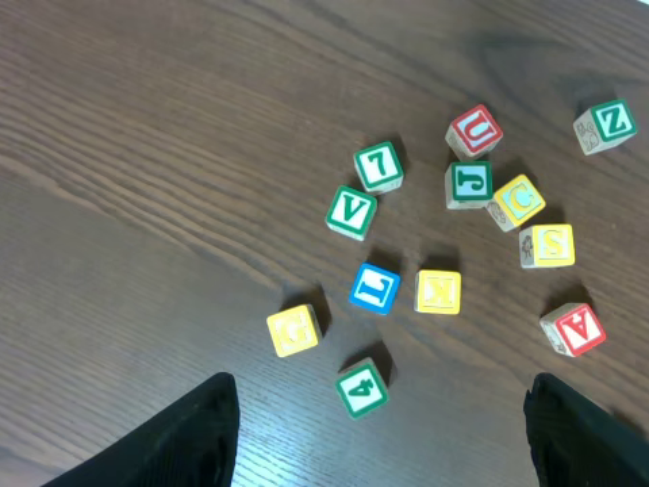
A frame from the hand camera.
Scanning this photo from top to bottom, which of the pale-yellow-topped cube at (292, 325) or the pale yellow cube at (545, 238) do you reach last?
the pale-yellow-topped cube
Facing the camera, which way do I nudge the pale-yellow-topped cube at (292, 325) so it gets nearer the pale yellow cube at (545, 238), my right or left?
left
In the camera image, which side of the pale yellow cube at (545, 238), right or left, is the one farther from the gripper?
right
